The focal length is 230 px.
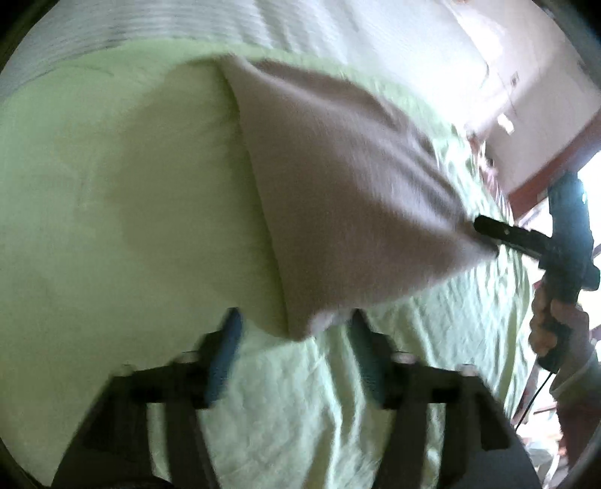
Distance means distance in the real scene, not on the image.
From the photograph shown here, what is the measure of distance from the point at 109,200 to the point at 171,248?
74 millimetres

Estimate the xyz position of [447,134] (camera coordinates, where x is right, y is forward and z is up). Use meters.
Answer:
(0.393, 0.456, 0.312)

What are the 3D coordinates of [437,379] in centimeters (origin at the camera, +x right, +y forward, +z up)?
(5.1, 6.5, -4.6)

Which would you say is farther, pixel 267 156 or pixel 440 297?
pixel 440 297

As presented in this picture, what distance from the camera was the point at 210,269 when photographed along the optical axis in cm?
15.8

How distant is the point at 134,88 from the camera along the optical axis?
158 millimetres

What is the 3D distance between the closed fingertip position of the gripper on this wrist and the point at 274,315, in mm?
39

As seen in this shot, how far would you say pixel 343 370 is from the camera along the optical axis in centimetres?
16.3

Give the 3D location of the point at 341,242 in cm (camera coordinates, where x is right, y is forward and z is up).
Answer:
(3.1, 16.3, 0.8)

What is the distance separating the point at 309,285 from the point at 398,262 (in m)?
0.080

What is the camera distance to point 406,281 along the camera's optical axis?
181 mm

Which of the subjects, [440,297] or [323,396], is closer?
[323,396]

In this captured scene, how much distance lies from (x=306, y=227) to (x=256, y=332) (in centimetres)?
8.2

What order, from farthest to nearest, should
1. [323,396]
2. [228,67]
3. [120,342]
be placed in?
[228,67] → [323,396] → [120,342]

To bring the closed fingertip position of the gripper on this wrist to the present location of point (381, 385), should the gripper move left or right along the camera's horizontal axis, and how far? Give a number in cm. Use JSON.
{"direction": "right", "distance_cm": 3.0}

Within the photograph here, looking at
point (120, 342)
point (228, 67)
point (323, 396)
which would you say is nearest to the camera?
point (120, 342)

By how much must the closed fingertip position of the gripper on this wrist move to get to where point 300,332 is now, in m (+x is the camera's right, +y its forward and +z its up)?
(0.002, 0.027, -0.021)

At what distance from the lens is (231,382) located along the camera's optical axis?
13.4cm

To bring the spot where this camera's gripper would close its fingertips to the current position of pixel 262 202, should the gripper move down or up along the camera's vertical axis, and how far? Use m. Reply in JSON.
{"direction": "up", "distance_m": 0.075}

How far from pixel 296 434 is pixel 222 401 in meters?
0.060

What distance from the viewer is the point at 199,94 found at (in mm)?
196

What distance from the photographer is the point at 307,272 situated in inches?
6.25

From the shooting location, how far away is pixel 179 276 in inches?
5.79

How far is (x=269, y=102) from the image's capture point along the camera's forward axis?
0.574 ft

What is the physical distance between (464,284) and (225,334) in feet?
1.059

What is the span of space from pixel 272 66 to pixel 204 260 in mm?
269

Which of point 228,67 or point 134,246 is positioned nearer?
point 134,246
